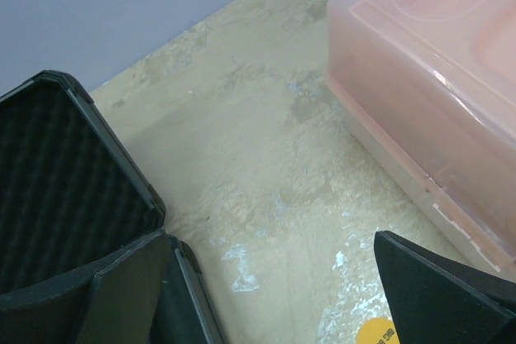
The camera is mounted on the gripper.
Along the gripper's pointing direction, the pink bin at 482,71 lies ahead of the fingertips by 11.6 centimeters.
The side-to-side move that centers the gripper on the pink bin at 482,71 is 13.5 centimeters right.
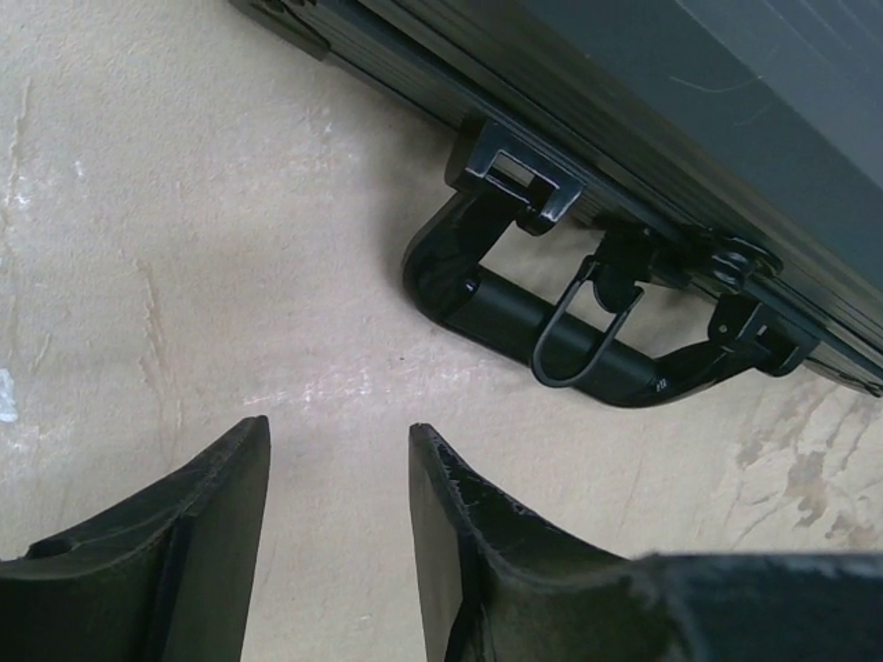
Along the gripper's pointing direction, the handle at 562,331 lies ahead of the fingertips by 6.3 centimeters.
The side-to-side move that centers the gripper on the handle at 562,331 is 7.7 centimeters right.
